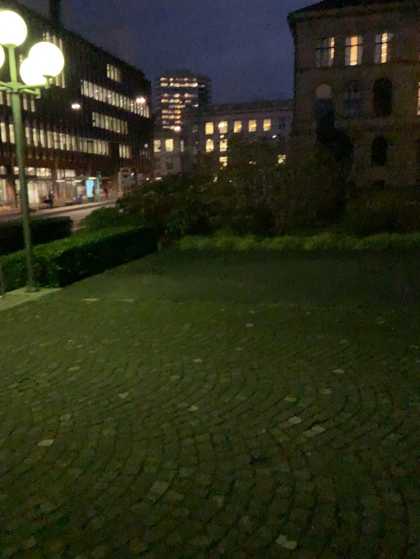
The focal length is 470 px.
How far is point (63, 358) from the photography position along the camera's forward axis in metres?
4.43

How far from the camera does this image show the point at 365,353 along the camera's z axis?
167 inches

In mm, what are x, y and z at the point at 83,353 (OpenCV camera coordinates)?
(-1221, 780, 4520)

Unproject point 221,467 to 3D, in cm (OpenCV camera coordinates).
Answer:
(7, 109, 262)

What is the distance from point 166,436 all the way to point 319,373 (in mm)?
1501

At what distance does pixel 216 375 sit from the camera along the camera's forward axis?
3.88 metres

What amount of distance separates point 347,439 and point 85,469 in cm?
157

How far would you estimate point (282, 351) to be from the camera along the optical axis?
4.39 meters

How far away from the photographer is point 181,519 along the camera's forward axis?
2.20 metres

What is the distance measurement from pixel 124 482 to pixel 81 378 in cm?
158

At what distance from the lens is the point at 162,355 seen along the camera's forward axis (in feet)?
14.4

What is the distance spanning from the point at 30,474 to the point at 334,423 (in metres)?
1.88

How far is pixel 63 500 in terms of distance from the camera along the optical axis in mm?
2391

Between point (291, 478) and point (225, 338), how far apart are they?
2.36 m

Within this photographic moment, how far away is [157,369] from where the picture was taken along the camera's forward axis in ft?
13.3

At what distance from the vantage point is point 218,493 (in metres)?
2.39

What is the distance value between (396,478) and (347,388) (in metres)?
1.11

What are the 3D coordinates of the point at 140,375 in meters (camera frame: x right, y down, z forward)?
(-0.58, 0.87, 3.94)
